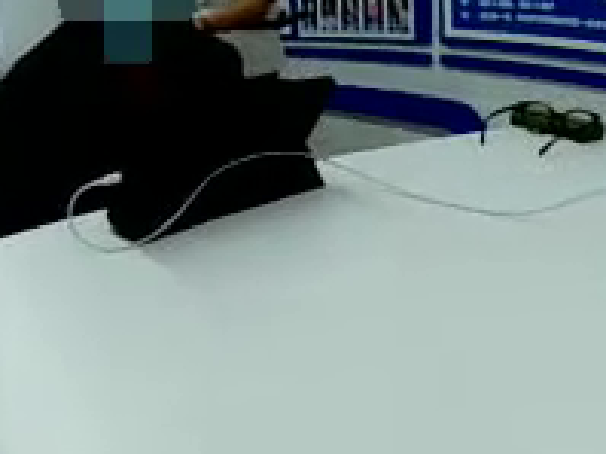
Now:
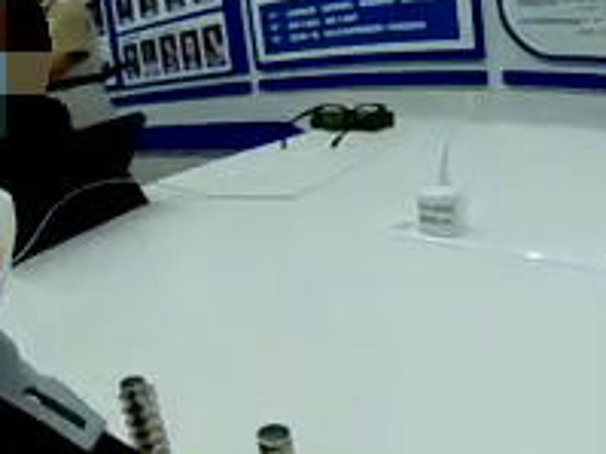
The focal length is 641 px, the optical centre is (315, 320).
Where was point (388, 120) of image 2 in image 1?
[599, 133]
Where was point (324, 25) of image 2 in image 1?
[517, 9]
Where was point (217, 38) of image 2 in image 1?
[403, 3]
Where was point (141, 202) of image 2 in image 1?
[315, 184]
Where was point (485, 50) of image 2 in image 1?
out of view
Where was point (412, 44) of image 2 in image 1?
out of view
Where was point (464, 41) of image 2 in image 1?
out of view
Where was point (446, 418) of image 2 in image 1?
out of view
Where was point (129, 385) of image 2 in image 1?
out of view
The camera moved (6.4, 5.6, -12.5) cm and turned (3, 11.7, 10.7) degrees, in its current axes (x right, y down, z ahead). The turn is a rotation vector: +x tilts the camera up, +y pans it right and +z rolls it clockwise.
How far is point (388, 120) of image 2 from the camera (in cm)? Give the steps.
Match in image 1: (599, 133)
Lens distortion: too large to triangulate
Depth ≈ 111.5 cm
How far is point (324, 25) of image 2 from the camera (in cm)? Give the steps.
Match in image 1: (517, 9)
Lens distortion: too large to triangulate
Depth ≈ 258.4 cm
